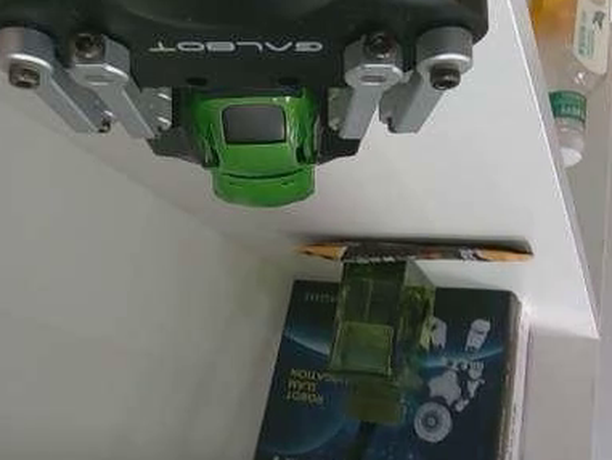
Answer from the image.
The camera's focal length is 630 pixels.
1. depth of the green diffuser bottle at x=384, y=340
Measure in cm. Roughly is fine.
42 cm.
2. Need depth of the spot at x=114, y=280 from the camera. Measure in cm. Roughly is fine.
37 cm.
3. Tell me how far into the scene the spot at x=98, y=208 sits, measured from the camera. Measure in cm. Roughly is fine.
36 cm.
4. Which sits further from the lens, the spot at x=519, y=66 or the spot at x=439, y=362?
The spot at x=439, y=362.
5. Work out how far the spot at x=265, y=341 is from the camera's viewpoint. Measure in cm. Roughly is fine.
52 cm.
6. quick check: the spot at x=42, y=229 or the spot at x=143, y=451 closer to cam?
The spot at x=42, y=229.
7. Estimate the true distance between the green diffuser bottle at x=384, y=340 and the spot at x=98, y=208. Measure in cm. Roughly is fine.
20 cm.
